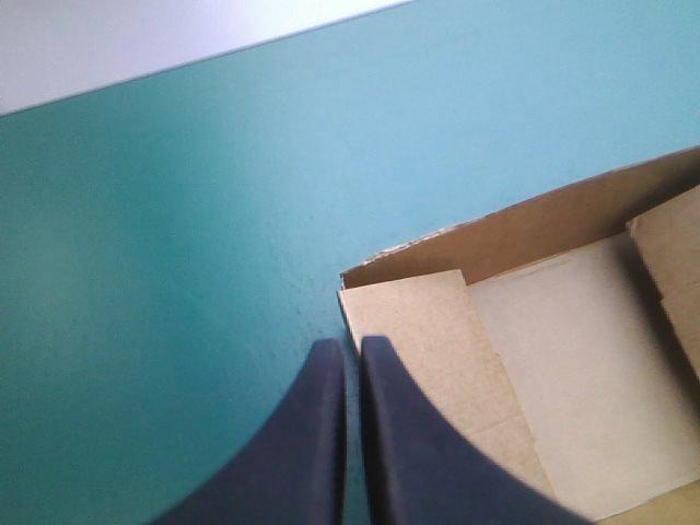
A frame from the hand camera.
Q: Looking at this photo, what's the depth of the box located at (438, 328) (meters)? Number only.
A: 0.310
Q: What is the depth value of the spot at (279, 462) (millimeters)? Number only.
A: 72
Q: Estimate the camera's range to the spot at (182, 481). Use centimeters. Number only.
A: 38.5
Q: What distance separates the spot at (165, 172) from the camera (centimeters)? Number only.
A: 47.1
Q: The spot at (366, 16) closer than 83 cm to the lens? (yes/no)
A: yes
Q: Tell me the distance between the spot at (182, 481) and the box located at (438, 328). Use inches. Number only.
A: 8.6
